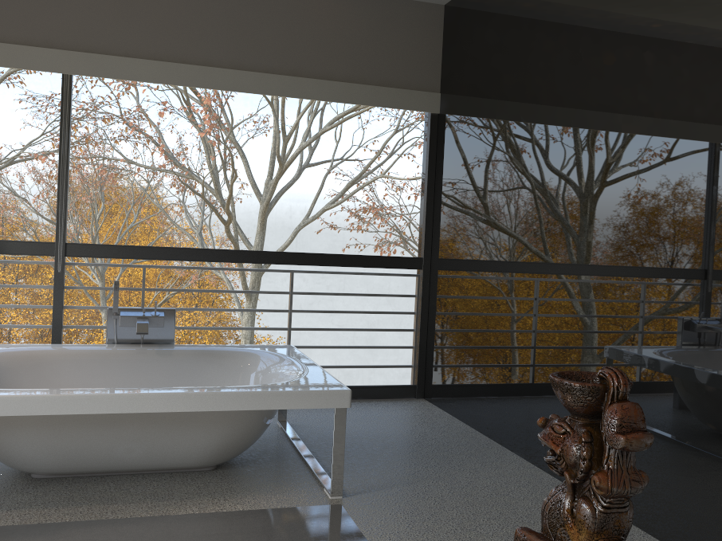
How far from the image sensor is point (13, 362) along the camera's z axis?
382cm

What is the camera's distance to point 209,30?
15.8 ft

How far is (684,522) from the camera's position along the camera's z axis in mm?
2871

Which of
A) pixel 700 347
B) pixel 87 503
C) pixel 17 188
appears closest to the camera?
pixel 700 347

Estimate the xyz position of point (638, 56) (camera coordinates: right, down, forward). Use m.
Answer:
(1.26, -0.97, 3.20)

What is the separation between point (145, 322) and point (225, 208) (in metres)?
12.6

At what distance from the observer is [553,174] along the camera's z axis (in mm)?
3834

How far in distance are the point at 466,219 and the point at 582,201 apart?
4.35 ft

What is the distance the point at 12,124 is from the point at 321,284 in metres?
3.18

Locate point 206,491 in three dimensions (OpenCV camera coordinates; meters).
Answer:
(-0.71, 1.02, 3.28)

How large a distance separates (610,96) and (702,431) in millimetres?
1589

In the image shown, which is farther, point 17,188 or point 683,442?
point 17,188

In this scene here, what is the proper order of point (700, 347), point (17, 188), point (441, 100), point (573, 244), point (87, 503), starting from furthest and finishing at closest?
point (17, 188) > point (441, 100) > point (573, 244) > point (87, 503) > point (700, 347)

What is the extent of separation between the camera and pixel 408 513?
3.15 metres

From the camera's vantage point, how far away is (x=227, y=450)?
11.4 ft

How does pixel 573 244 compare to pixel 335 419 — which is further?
pixel 573 244

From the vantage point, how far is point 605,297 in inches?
133

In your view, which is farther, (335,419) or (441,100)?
(441,100)

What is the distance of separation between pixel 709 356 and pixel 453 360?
2.34 m

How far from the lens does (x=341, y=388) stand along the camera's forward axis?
10.8 ft

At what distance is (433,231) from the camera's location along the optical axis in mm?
5382

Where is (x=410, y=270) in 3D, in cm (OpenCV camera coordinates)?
(51, 0, 743)

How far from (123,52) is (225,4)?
77cm
